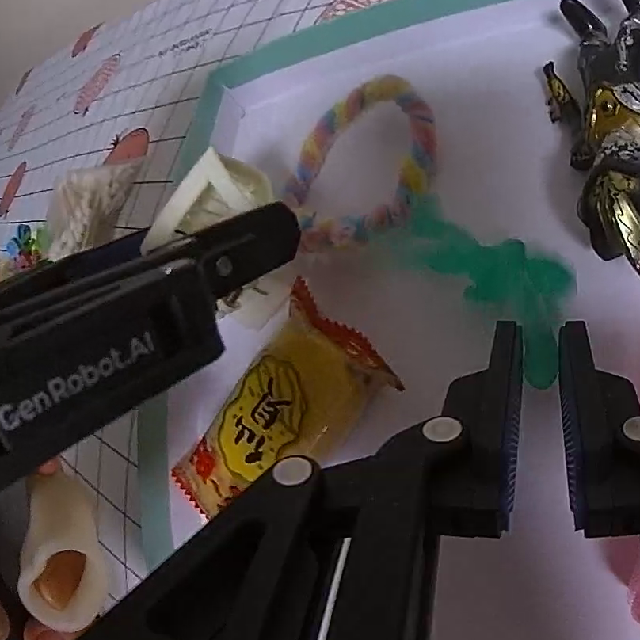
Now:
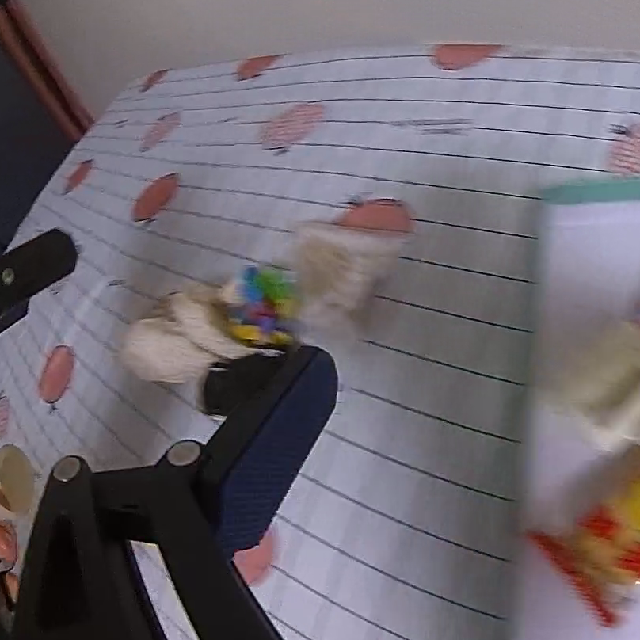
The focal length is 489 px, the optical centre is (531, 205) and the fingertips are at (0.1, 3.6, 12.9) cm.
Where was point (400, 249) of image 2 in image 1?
[128, 174]
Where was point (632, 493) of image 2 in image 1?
[225, 422]
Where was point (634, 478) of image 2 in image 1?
[229, 403]
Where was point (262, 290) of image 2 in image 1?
[22, 244]
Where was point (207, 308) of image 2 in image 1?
out of view
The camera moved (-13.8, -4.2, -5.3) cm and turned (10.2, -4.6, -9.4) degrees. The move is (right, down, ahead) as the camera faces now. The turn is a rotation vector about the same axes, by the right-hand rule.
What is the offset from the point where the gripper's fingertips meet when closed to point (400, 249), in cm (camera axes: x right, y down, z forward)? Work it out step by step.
Same point in image 1: (128, 174)
Lens distortion: too large to triangulate
Depth by eye ≈ 29.9 cm
Right of the camera ≈ -8.3 cm
Down from the camera ≈ 2.8 cm
From the fingertips = (right, down, depth) − fingertips = (-8.3, 2.8, 29.9) − (0.1, 3.6, 12.9) = (-8.4, -0.8, 17.0) cm
Would the fingertips close on that exact spot? no
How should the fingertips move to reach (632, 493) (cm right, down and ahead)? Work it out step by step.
Same point in image 1: (225, 422)
Lens distortion: too large to triangulate
Depth by eye ≈ 16.6 cm
Right of the camera ≈ 4.0 cm
Down from the camera ≈ 11.4 cm
From the fingertips = (right, down, depth) − fingertips = (4.0, 11.4, 16.6) − (0.1, 3.6, 12.9) = (3.9, 7.8, 3.7) cm
Would the fingertips close on that exact spot? no
